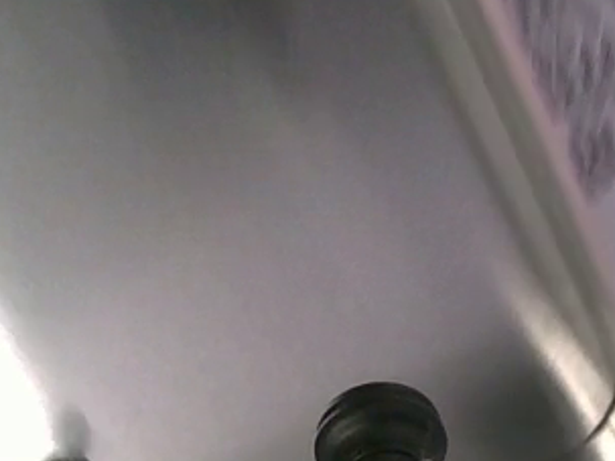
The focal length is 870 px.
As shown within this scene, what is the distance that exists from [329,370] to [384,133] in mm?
55

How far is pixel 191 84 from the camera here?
15.7cm

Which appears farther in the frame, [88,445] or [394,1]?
[88,445]

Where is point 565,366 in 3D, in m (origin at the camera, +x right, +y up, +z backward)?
(0.058, -0.031, -0.192)

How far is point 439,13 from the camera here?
0.154 meters

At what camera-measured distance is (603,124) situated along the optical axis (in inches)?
6.67

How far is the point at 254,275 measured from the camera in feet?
0.575

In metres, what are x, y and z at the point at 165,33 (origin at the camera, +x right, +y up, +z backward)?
(-0.024, 0.034, -0.153)

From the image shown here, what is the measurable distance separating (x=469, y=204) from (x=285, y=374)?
54 mm

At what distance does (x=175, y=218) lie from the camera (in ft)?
0.552

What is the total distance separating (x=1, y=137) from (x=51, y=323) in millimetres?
39

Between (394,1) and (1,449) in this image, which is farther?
(1,449)

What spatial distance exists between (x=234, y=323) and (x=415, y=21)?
70 mm

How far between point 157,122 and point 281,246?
0.034 m

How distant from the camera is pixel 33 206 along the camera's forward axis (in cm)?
16.5

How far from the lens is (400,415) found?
10.4 cm

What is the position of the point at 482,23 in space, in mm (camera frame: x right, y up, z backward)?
(32, 37, -156)

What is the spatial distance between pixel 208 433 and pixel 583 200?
0.095 metres

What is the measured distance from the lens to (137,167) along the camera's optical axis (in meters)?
0.163

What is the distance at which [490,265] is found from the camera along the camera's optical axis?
7.02 inches

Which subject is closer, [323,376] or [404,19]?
[404,19]
